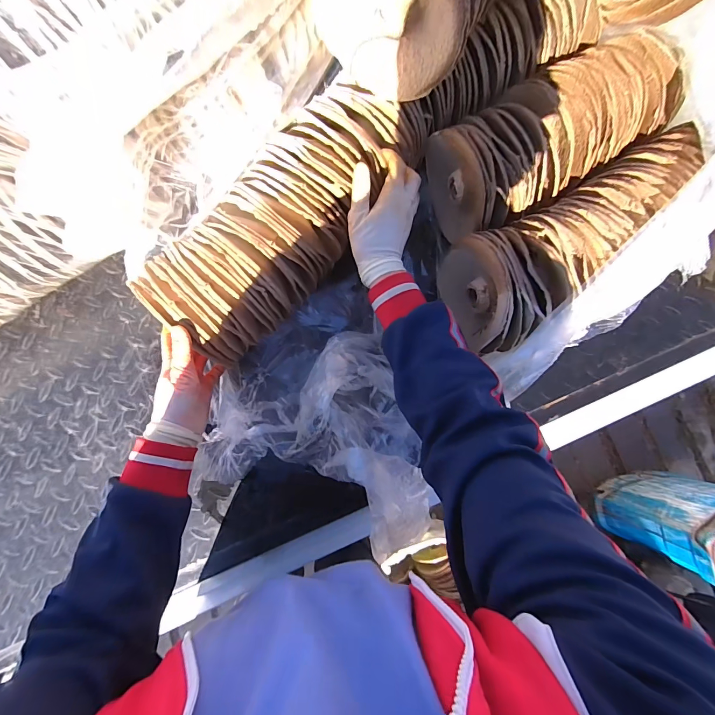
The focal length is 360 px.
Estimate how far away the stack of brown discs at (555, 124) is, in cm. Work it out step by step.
Edges: (431, 204), (681, 55)
Physical size ≈ 42.5 cm
Apparent size = √((681 - 431)² + (204 - 55)²) = 291 px
Distance from the camera = focal length × physical size / apparent size = 360 × 42.5 / 291 = 52.6 cm
